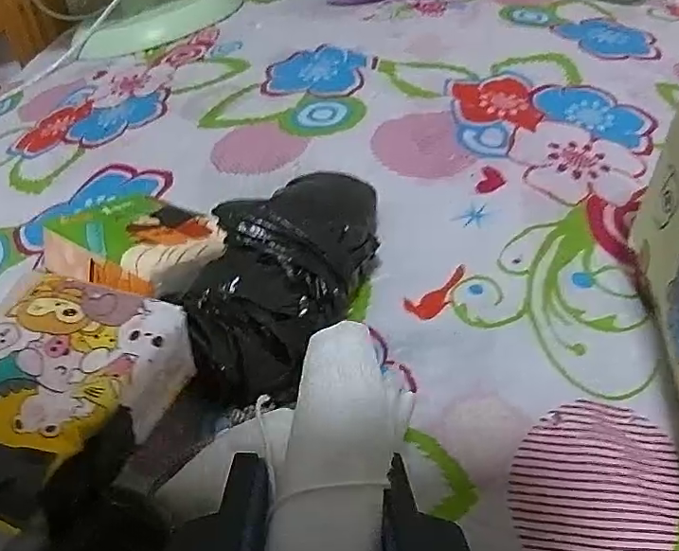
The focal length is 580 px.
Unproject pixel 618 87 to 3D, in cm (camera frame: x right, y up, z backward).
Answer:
(17.3, 11.9, -32.0)

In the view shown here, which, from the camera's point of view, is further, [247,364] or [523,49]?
[523,49]

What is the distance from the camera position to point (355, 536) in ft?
0.30

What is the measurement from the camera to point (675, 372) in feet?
0.53

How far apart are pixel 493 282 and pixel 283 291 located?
0.08 metres

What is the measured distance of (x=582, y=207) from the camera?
23.9 cm

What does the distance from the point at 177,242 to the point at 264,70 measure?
0.740ft

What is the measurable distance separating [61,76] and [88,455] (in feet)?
1.50

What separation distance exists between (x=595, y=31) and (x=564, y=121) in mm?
164

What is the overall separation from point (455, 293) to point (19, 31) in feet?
2.10

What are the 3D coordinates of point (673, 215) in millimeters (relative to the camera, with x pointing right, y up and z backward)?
(106, 21, -163)

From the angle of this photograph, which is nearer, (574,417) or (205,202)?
(574,417)

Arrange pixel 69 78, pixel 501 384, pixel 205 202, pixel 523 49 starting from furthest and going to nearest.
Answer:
pixel 69 78 > pixel 523 49 > pixel 205 202 > pixel 501 384

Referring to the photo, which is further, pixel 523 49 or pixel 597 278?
pixel 523 49

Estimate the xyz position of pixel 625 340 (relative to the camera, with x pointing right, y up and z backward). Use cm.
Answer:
(10.0, -2.1, -18.5)

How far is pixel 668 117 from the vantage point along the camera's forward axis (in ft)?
0.95

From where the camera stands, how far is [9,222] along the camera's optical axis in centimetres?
29.1

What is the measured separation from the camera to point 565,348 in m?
0.19

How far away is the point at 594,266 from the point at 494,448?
0.09 m

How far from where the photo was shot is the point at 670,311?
0.548 ft

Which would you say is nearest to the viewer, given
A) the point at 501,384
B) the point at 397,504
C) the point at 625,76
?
the point at 397,504

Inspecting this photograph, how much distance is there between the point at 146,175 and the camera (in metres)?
0.30

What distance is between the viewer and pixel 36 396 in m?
0.12
